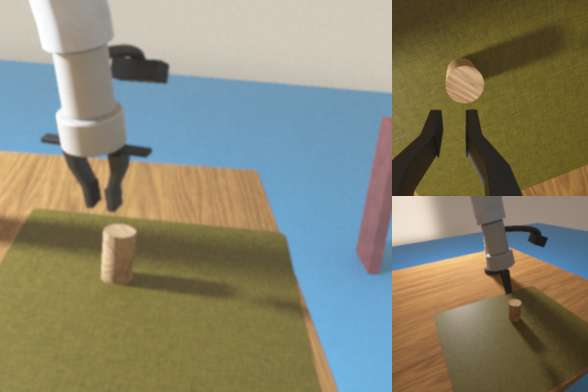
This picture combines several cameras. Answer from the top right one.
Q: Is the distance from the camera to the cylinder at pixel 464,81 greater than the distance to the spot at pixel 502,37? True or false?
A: false
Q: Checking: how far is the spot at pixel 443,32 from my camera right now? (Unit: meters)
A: 0.205 m
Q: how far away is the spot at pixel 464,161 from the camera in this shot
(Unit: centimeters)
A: 27.3 cm
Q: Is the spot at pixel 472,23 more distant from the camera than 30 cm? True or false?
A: false
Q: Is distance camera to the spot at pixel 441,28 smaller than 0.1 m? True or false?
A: false
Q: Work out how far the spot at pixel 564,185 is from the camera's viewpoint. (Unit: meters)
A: 0.334 m
